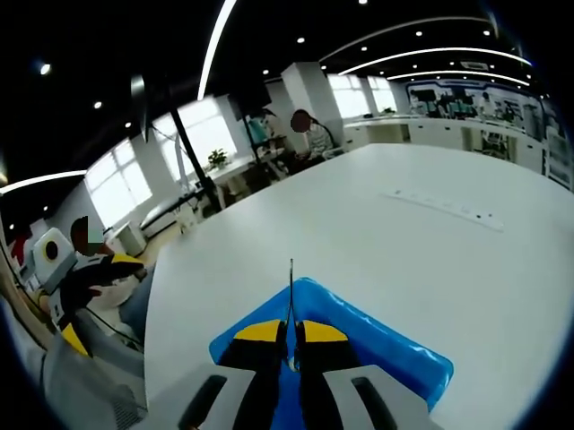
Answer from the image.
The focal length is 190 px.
From the look of it, the spot at 249,252 is 36 centimeters from the camera.
In camera coordinates, the spot at 359,209 has a depth of 37 centimeters.
For the spot at 436,288 versus the spot at 388,165, closer to the camera is the spot at 436,288.
Taking depth into account, the spot at 388,165 and the spot at 302,98 are 356 centimeters apart.
In camera coordinates, the spot at 270,149 has a depth of 213 centimeters.
The depth of the spot at 178,245 is 52 centimeters.
Relative to the camera, the spot at 302,98 sits at a depth of 316 centimeters.
